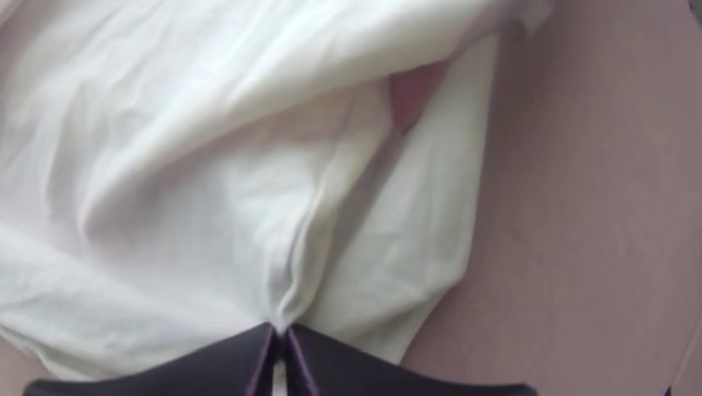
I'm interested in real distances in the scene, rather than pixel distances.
distance from the point at (478, 236) to the point at (151, 344) is roughly 137 millimetres
distance from the point at (206, 0) to the point at (63, 327) is roughly 145 millimetres
distance from the point at (549, 66) to the point at (408, 263) is roughly 143 millimetres
The point at (63, 327) sits 102 millimetres from the camera.
The point at (408, 263) lies at roughly 118 millimetres from the camera.
The point at (478, 236) is at a depth of 151 millimetres.
